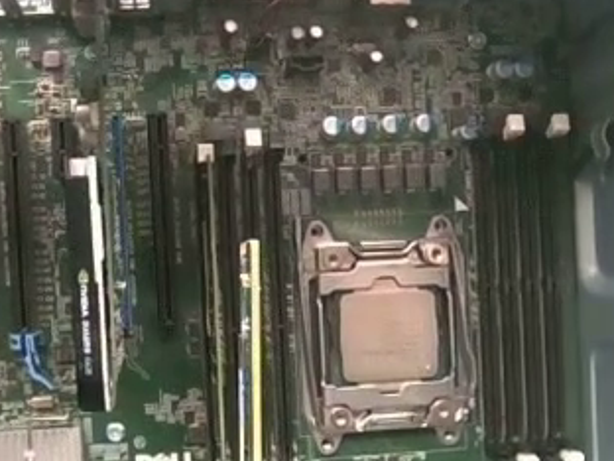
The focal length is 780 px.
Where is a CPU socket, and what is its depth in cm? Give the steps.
Position in the image: (388, 359)
Edges: (379, 243), (391, 429)
Size in pixels = √((391 − 379)² + (429 − 243)²) = 186 px
True size ≈ 8.2 cm
Distance = focal length × true size / size in pixels = 780 × 8.2 / 186 = 34.4 cm
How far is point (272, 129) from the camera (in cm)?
34.2
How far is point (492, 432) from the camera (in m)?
0.349
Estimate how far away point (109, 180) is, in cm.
27.6
